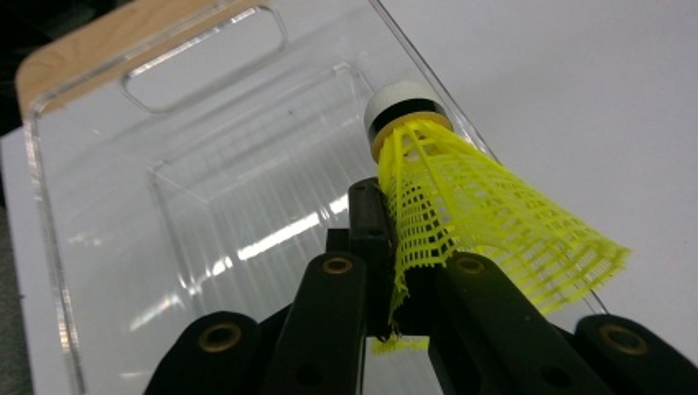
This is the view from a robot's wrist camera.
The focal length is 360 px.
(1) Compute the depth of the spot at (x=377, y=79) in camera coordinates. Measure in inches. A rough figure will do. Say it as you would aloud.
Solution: Nine inches
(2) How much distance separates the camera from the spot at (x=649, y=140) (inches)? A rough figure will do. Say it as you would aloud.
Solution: Seven inches
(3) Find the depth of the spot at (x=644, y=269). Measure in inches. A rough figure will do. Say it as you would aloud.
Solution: Six inches
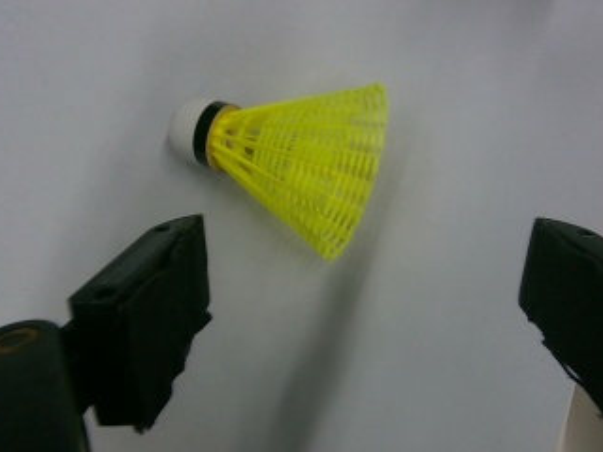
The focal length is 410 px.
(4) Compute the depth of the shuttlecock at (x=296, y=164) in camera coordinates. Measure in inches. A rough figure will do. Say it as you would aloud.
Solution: Six inches
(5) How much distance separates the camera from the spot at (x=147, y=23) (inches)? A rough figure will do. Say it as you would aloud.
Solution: Seven inches
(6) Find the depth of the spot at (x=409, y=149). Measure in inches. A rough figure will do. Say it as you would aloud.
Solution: Seven inches
